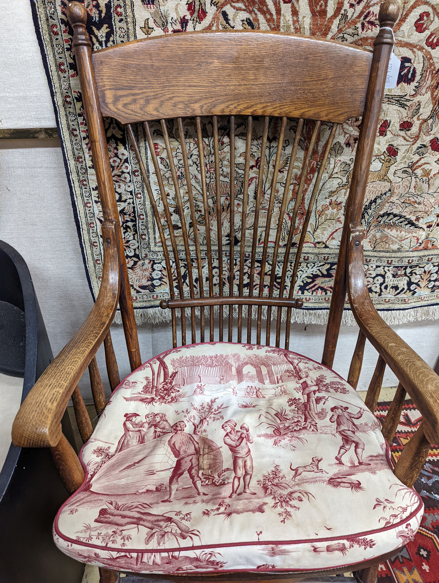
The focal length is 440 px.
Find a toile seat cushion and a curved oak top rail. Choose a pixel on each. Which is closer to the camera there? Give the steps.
Toile seat cushion: pixel (235, 470), depth ≈ 66.2 cm
Curved oak top rail: pixel (232, 77), depth ≈ 77.5 cm
Compare the depths: 66.2 < 77.5
Closer: toile seat cushion
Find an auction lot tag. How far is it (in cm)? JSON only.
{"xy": [392, 72], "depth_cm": 83.2}
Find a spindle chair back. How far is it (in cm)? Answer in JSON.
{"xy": [206, 213], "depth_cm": 85.6}
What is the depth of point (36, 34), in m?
0.80
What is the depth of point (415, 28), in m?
0.82
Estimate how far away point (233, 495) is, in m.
0.63
